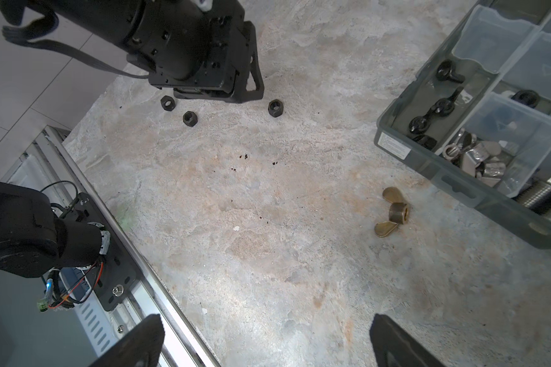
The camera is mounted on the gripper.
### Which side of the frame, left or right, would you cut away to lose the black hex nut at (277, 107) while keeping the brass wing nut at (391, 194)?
Left

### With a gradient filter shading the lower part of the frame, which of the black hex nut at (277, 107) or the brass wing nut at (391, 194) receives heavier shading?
The brass wing nut

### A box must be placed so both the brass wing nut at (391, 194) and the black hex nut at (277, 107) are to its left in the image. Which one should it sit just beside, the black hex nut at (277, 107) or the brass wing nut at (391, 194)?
The brass wing nut

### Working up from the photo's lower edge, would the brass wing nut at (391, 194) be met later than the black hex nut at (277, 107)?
No

